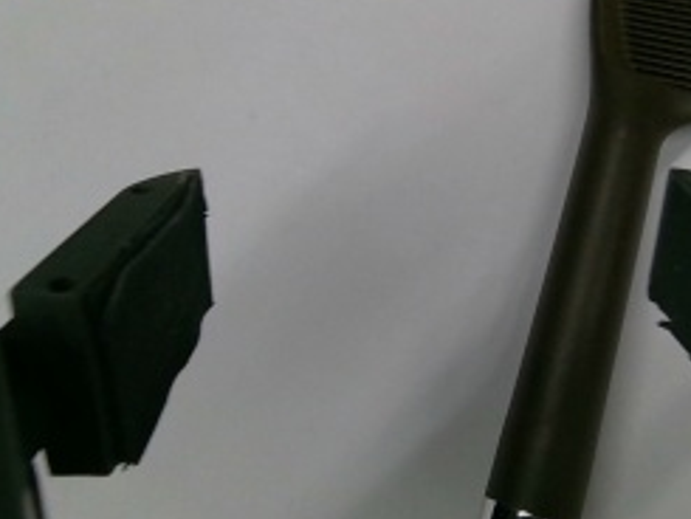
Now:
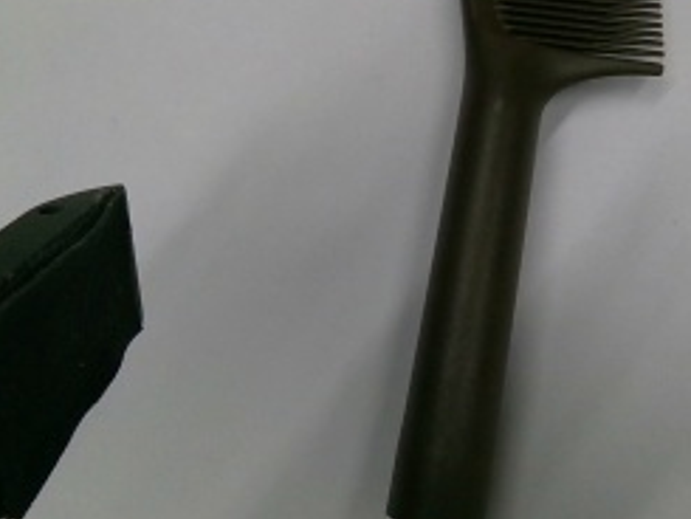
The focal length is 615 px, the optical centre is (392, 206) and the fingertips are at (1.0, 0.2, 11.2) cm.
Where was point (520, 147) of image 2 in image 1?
[640, 173]
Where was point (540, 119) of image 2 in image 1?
[659, 152]
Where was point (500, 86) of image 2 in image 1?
[625, 115]
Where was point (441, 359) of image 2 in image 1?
[552, 355]
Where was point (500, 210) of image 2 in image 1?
[617, 228]
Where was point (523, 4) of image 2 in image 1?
[651, 46]
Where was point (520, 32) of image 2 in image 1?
[646, 71]
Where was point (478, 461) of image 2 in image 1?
[579, 451]
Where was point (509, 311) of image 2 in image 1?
[618, 323]
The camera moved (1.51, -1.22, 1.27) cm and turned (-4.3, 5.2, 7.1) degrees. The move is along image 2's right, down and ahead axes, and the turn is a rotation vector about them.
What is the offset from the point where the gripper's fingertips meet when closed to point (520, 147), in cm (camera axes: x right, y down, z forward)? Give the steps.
In image 1: (640, 173)
Lens distortion: small
With the camera's turn undone = (640, 173) rotated by (4.3, -5.2, -7.1) degrees = (571, 102)
Parallax in x = 571 - 520 = 51 px
Pixels from centre = 571 - 392 = 179 px
Depth = (focal length * move right - pixels from centre * move ahead) / parallax = (615 * 1.51 - 179 * 1.27) / 51 = (928.65 - 227.33) / 51 = 701.32 / 51 = 13.8 cm
Right of the camera = (x - centre x) * depth / focal length = (520 - 392) * 13.8 / 615 = 2.9 cm
Down from the camera = (y - centre y) * depth / focal length = (147 - 206) * 13.8 / 615 = -1.3 cm
Offset = (right, down, depth) - fingertips = (2.9, -1.3, 13.8) - (1.0, 0.2, 11.2) = (1.9, -1.5, 2.6) cm
Would the fingertips close on that exact spot? no
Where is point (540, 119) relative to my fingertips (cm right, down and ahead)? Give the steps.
In image 1: (659, 152)
Lens distortion: small
With the camera's turn undone = (659, 152) rotated by (4.3, -5.2, -7.1) degrees = (586, 79)
Parallax in x = 586 - 540 = 46 px
Pixels from centre = 586 - 392 = 194 px
Depth = (focal length * move right - pixels from centre * move ahead) / parallax = (615 * 1.51 - 194 * 1.27) / 46 = (928.65 - 246.38) / 46 = 682.27 / 46 = 14.8 cm
Right of the camera = (x - centre x) * depth / focal length = (540 - 392) * 14.8 / 615 = 3.6 cm
Down from the camera = (y - centre y) * depth / focal length = (119 - 206) * 14.8 / 615 = -2.1 cm
Offset = (right, down, depth) - fingertips = (3.6, -2.1, 14.8) - (1.0, 0.2, 11.2) = (2.6, -2.3, 3.6) cm
Would the fingertips close on that exact spot? no
